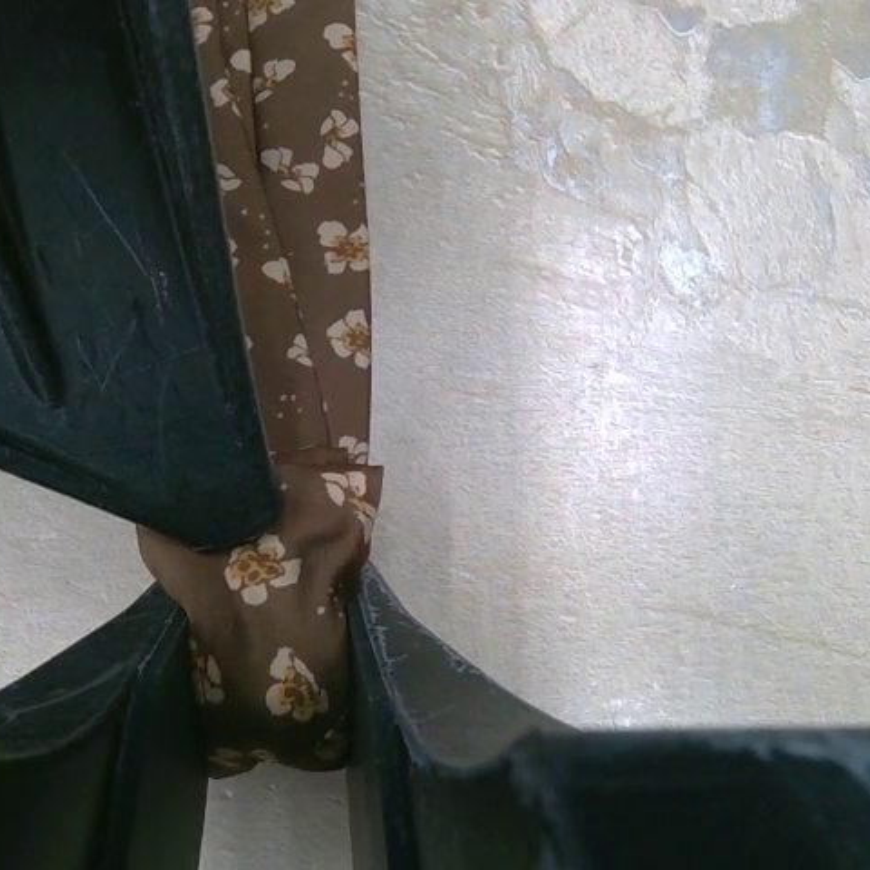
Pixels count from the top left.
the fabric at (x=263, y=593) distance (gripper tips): 30 millimeters
